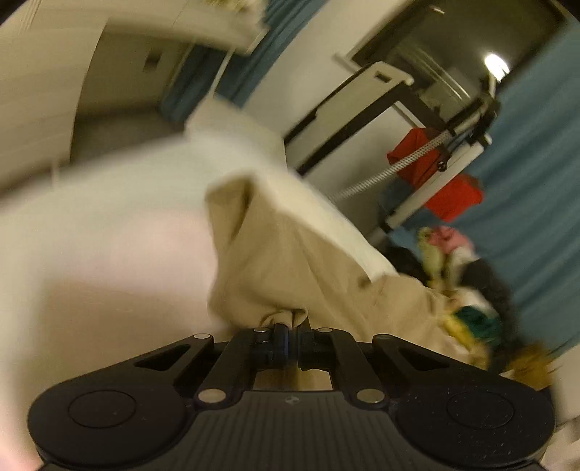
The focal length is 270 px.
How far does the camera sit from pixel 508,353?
It's 86.9 cm away.
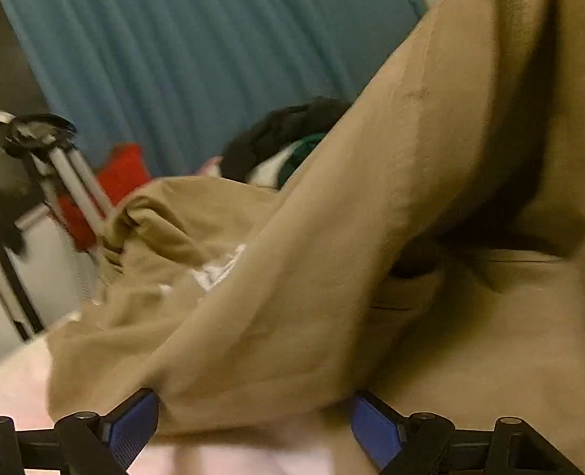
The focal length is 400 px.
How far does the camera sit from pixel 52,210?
It's 92.1 cm away.
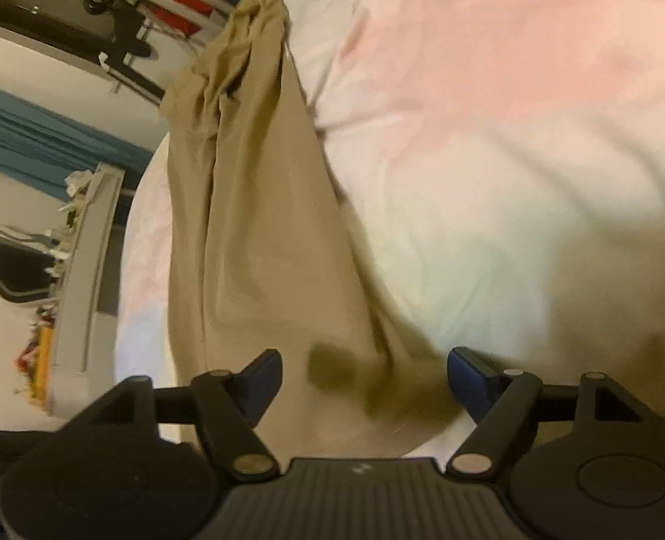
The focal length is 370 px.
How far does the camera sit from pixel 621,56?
It's 10.4 cm away.
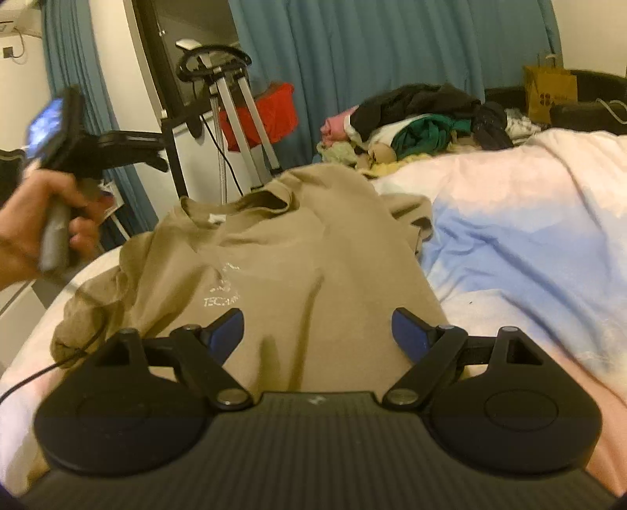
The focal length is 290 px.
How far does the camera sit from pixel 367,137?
It's 99.2 cm away.
